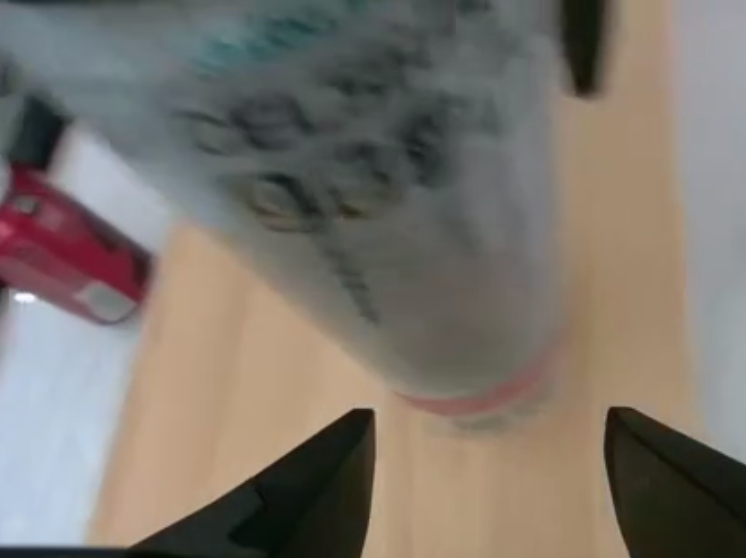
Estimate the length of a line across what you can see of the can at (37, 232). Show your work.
Real span ~ 6.1 cm
Edge pixels: (10, 284), (60, 190)
Apparent span = sqrt((60 - 10)**2 + (284 - 190)**2) = 106 px
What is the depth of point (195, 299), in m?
0.214
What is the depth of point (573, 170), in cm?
19.5
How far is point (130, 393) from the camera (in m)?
0.205
